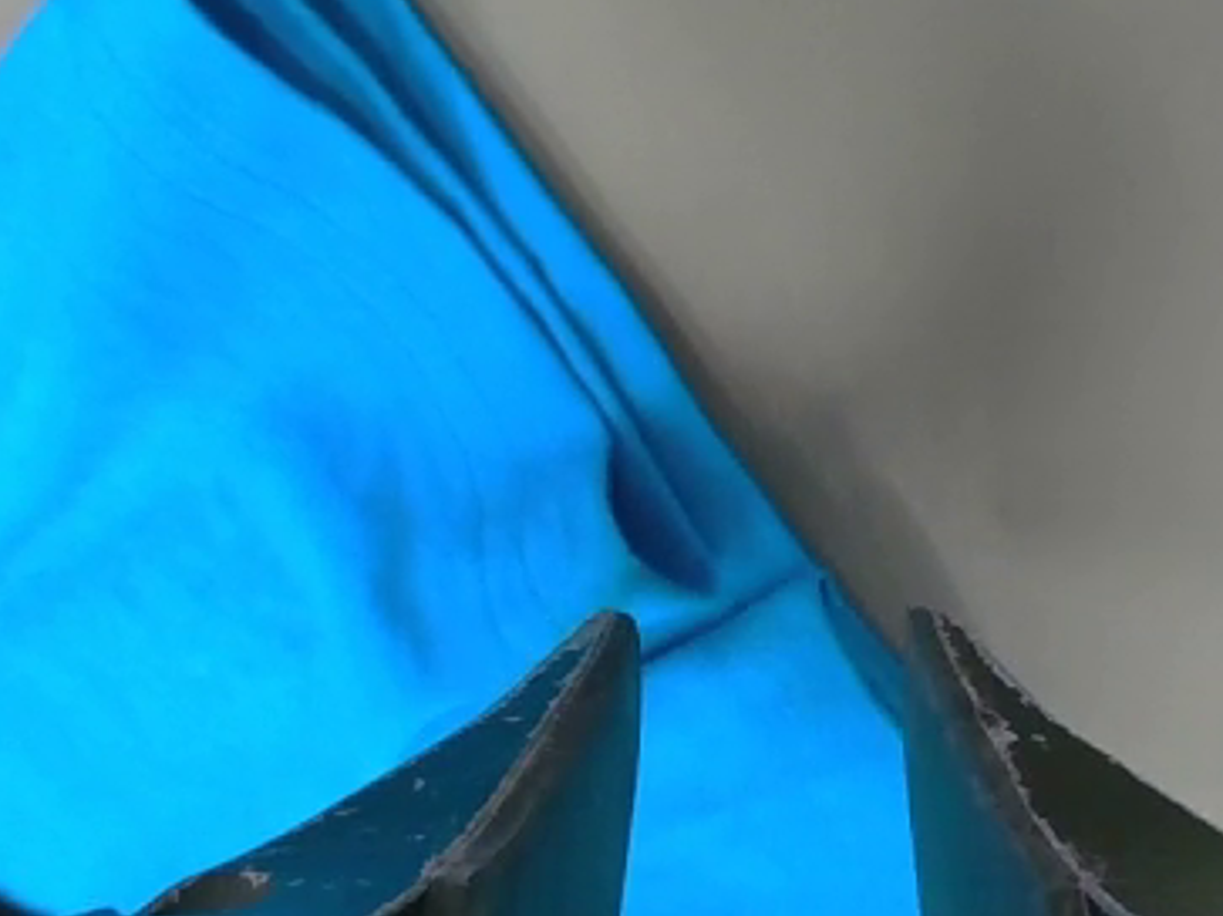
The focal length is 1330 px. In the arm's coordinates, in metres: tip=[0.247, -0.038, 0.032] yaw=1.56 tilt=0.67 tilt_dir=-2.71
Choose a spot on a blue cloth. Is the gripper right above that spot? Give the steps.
Blue cloth: at (230, 419)
Going straight down, the gripper lands at: (822, 573)
Gap right in the picture ≈ -0.088 m
Gap up in the picture ≈ 0.013 m
Picture right, in the arm's axes = (cos(yaw), sin(yaw)) = (cos(1.56), sin(1.56)) = (0.011, 1.000)
Picture up, in the arm's axes = (-sin(yaw), cos(yaw)) = (-1.000, 0.011)
Move = gap right · picture right + gap up · picture up = -0.088 · (0.011, 1.000) + 0.013 · (-1.000, 0.011) = (-0.014, -0.088) m
Goal = tip + move = (0.247, -0.038) + (-0.014, -0.088) = (0.233, -0.126) m
Distance to move = √((-0.014)² + (-0.088)²) = 0.089 m
Lined up (within 0.02 m)? 0.089 ≥ 0.02, so no
